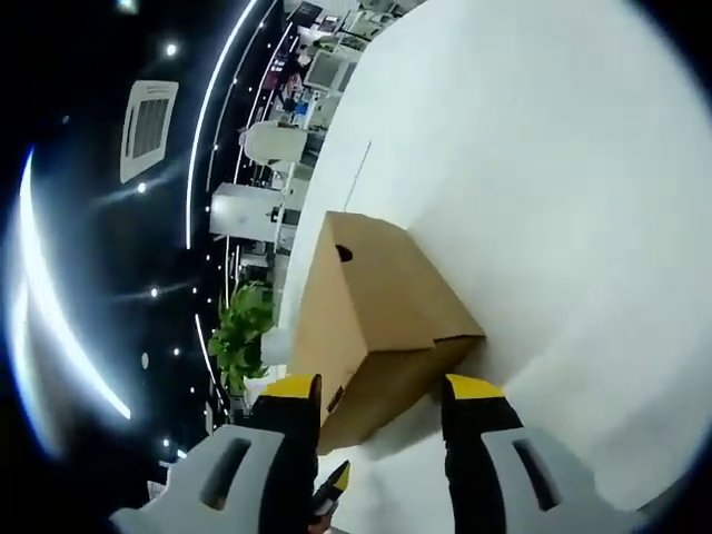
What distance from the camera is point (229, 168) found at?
4.779 meters

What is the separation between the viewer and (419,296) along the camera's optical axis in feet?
0.512

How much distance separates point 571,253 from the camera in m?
0.100

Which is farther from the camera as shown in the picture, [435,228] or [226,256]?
[226,256]

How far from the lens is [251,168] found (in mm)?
5207

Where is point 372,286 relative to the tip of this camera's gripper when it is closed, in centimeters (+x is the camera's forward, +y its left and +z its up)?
(1.7, 1.3, 4.6)

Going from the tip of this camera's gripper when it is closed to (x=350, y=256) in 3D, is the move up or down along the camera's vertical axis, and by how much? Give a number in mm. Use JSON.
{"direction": "up", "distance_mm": 66}

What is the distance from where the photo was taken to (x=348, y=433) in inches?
8.01

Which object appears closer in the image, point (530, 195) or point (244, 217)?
point (530, 195)

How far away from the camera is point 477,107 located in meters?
0.168

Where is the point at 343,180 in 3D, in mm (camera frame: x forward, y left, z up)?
(508, 73, 209)

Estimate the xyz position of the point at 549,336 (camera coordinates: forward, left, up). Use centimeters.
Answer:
(10.6, -10.2, -3.8)

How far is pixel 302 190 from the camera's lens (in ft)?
9.719

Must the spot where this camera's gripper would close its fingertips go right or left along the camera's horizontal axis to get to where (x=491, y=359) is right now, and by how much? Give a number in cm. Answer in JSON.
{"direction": "right", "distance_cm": 7.0}

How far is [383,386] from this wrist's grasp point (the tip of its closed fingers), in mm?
20

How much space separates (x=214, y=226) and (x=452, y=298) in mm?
6162

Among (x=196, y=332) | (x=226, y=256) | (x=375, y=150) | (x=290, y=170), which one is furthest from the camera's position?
(x=226, y=256)

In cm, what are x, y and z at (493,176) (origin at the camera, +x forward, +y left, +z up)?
(15.6, -9.3, 7.5)

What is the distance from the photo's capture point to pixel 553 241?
111mm

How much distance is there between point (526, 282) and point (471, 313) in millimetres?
52

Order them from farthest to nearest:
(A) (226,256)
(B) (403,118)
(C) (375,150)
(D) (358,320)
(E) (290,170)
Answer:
(A) (226,256), (E) (290,170), (C) (375,150), (B) (403,118), (D) (358,320)

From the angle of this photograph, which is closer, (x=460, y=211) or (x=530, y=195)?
(x=530, y=195)

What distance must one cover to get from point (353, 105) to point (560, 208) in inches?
26.65

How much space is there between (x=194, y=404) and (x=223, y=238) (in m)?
4.489

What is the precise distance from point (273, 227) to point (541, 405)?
5.937m

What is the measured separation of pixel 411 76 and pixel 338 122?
0.486m

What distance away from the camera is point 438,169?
217mm
